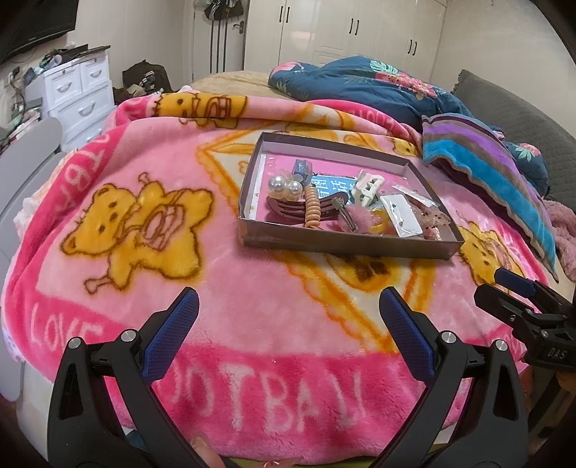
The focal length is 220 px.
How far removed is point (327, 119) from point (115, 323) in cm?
55.6

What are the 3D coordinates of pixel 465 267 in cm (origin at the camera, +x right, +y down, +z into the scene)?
(27.5, 5.8, 25.8)

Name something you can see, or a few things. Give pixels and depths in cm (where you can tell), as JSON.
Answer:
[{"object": "coiled orange hair tie", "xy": [312, 207]}, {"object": "blue floral quilt", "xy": [378, 86], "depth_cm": 54.9}, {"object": "pearl clip", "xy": [284, 187], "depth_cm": 27.2}, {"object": "gray tray", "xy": [346, 248], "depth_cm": 23.9}, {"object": "white clip", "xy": [367, 187], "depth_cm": 30.8}, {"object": "pink bear blanket", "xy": [151, 288], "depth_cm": 17.3}]

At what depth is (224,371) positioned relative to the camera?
0.134 meters

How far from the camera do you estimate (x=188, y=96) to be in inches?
15.25

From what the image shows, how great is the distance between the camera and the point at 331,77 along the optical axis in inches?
24.48

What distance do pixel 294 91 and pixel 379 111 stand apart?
0.363 meters

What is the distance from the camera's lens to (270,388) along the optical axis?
136 mm

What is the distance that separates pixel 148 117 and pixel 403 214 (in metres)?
0.511

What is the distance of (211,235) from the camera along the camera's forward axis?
24.5 cm

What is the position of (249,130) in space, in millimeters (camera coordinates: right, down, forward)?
(-85, -221, 452)

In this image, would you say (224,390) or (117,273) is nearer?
(224,390)

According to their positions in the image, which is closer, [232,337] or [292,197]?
[232,337]

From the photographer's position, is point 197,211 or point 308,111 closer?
point 197,211

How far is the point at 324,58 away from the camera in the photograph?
1.997m

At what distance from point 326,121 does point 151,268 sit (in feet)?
1.592

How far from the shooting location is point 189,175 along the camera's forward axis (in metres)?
0.309

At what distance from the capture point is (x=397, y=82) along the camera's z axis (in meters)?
0.541
